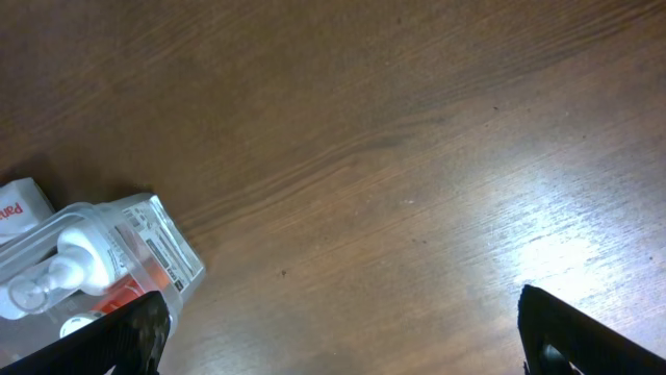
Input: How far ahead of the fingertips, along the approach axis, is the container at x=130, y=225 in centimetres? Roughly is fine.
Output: around 18 centimeters
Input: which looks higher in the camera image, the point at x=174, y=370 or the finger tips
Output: the finger tips
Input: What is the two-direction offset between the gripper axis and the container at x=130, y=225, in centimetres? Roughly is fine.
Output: left: 17 centimeters; down: 8 centimeters
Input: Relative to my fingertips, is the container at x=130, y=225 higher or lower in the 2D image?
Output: higher
